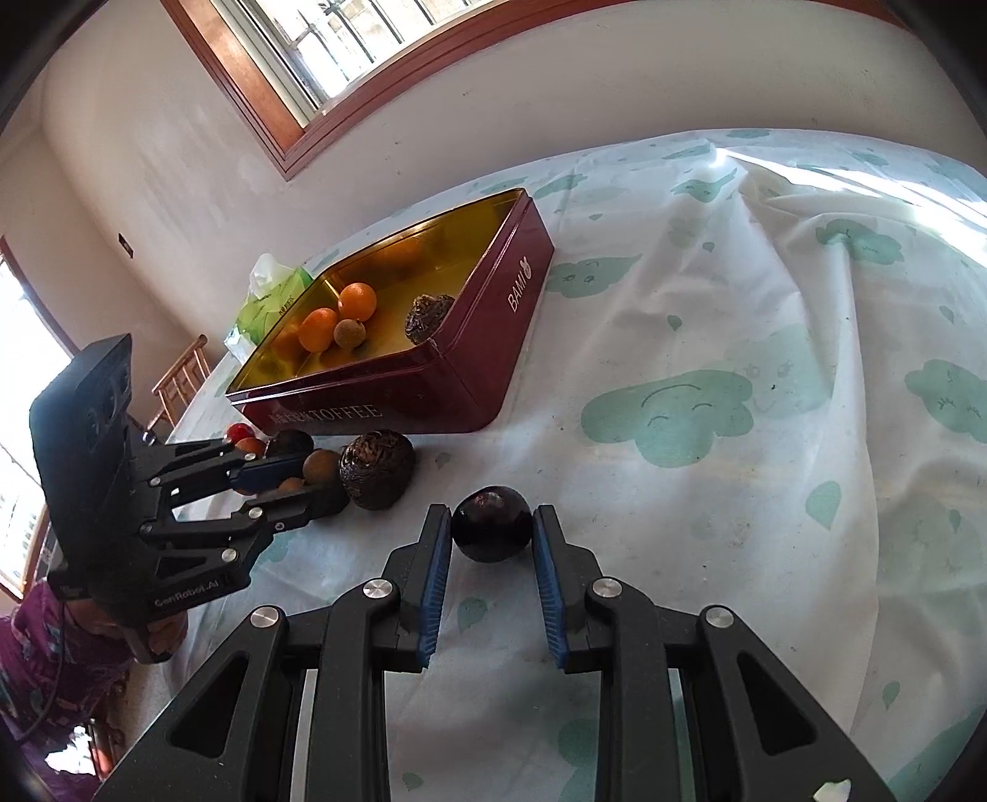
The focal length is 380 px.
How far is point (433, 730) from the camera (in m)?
0.093
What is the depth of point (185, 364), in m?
1.049
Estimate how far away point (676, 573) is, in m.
0.096
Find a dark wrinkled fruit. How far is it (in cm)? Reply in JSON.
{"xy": [378, 461], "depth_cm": 16.0}
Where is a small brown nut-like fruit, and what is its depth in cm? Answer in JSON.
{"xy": [351, 332], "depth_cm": 28.8}
